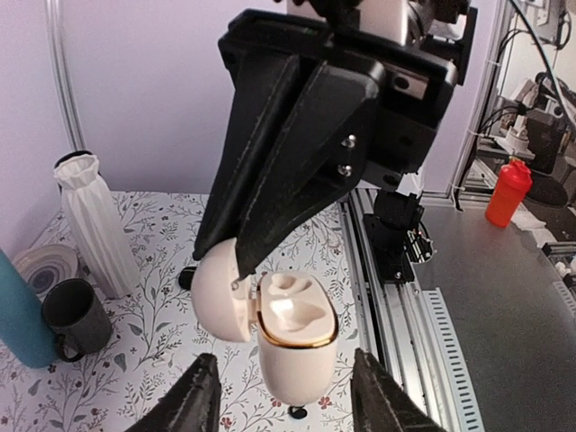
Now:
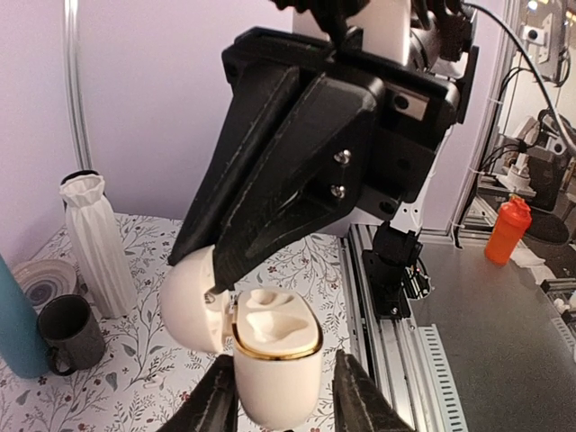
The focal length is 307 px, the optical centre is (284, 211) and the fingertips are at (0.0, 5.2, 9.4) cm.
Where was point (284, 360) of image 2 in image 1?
[307, 348]
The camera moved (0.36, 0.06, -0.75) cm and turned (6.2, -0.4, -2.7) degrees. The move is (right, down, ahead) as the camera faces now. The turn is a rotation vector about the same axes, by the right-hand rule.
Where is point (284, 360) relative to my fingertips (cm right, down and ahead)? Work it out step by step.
Match in image 1: (307, 348)
Lens distortion: too large to triangulate
Estimated depth ≈ 6.0 cm
Right of the camera ≈ 0.0 cm
Down from the camera ≈ 3.1 cm
From the fingertips = (right, down, depth) − fingertips = (0.0, 3.1, 6.0) − (0.0, 5.2, 9.4) = (0.0, -2.1, -3.4) cm
Is that point where the fingertips would close? no
